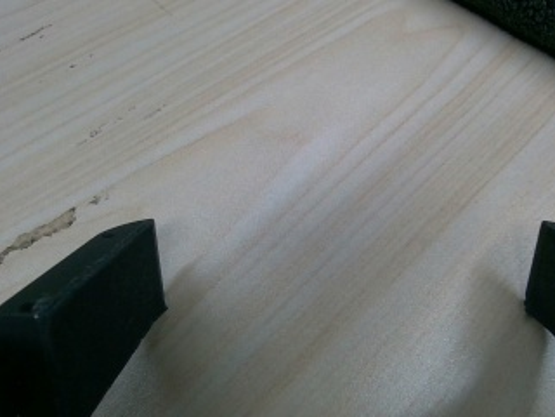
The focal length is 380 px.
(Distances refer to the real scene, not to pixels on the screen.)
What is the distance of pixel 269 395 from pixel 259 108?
8.7 centimetres

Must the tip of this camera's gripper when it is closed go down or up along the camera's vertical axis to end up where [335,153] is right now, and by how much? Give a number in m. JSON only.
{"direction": "up", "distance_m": 0.025}

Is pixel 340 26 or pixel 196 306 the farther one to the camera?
pixel 340 26

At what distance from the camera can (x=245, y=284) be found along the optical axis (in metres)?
0.101

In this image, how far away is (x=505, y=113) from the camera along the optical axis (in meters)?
0.120

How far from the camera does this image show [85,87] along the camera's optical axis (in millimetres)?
138

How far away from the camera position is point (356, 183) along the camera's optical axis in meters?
0.112

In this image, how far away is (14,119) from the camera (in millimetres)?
133

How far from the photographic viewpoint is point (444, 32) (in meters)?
0.139

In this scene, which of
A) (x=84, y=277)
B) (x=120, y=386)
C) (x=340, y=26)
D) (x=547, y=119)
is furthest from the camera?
(x=340, y=26)

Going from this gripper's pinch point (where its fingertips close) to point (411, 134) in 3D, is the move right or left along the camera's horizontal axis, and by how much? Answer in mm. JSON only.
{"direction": "right", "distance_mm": 24}

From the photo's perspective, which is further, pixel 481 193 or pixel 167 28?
pixel 167 28

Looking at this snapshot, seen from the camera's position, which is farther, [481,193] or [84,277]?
[481,193]

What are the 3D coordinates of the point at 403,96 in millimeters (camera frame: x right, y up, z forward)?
(43, 38, 126)

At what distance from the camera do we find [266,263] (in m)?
0.103

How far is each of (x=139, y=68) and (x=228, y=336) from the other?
101 millimetres

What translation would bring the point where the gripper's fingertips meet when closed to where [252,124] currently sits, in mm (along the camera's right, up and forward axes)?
(-28, 35, 13)

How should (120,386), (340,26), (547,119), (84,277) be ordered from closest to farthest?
(84,277) < (120,386) < (547,119) < (340,26)

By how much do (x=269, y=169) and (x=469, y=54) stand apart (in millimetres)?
87

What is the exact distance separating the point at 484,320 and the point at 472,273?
0.012m

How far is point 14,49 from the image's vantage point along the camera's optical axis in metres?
0.149

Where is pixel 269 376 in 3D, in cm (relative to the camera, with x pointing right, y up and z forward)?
(-0.2, -4.0, 9.1)

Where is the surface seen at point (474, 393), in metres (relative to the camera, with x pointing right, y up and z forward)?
(0.046, -0.044, 0.085)

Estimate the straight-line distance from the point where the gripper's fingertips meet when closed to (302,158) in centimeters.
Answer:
2.6

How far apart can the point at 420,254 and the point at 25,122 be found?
0.437 ft

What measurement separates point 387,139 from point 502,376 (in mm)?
73

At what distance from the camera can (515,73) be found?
127mm
